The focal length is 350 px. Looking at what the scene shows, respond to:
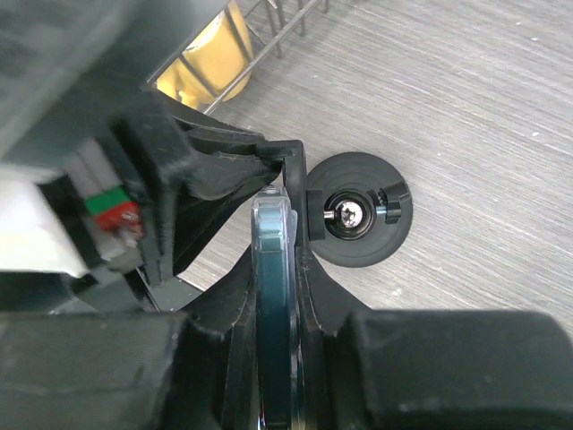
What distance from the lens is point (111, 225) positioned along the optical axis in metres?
0.072

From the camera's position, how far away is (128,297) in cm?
11.2

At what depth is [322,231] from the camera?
16.7cm

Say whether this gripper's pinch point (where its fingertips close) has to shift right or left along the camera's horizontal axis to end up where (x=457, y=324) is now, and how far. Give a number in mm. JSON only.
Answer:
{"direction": "right", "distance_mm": 19}

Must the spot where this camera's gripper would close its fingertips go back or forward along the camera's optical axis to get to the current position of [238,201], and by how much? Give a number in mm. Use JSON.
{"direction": "forward", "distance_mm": 22}

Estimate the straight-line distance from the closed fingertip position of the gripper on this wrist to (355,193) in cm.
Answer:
5.5

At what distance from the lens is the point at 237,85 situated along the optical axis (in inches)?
12.04

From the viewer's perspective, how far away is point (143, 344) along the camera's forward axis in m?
0.032

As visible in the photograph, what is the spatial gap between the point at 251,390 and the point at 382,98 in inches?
12.76

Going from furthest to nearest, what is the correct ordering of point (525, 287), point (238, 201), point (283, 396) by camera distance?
1. point (525, 287)
2. point (238, 201)
3. point (283, 396)

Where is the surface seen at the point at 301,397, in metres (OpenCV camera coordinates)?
(0.004, 0.050, 0.096)

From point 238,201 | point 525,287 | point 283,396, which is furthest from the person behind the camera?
point 525,287

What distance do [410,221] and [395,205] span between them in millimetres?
168

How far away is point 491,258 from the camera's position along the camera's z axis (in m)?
0.337

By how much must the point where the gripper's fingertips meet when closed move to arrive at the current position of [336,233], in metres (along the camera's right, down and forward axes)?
(0.028, -0.008, 0.031)

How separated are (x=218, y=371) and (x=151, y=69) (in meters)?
0.044

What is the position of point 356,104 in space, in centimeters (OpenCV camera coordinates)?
(6.9, -11.1, 35.1)

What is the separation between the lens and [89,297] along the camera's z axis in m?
0.082

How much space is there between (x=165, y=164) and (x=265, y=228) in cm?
3.2

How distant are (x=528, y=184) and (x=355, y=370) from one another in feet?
1.232

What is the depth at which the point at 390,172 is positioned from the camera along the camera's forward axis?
0.338m

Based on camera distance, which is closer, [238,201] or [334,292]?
[334,292]

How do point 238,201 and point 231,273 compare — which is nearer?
point 231,273

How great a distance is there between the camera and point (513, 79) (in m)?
0.335

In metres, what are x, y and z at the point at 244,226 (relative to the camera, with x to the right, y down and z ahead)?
(-0.044, 0.012, 0.364)

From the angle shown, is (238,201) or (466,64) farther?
(466,64)

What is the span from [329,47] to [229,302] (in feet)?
1.093
